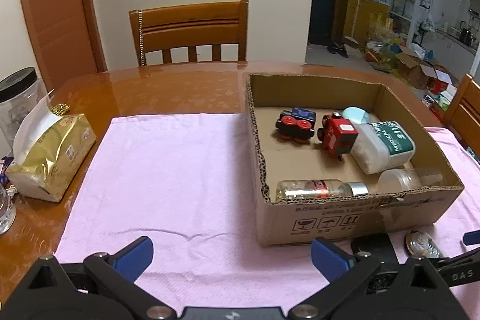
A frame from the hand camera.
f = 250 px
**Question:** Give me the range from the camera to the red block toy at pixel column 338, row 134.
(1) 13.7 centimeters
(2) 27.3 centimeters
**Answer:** 2

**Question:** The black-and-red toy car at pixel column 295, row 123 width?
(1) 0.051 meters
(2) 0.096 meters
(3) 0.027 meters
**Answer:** 1

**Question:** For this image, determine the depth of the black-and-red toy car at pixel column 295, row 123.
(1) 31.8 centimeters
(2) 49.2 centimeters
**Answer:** 1

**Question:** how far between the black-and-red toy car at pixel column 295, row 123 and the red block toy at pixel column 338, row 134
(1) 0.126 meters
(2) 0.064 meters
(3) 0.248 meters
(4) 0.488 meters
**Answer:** 2

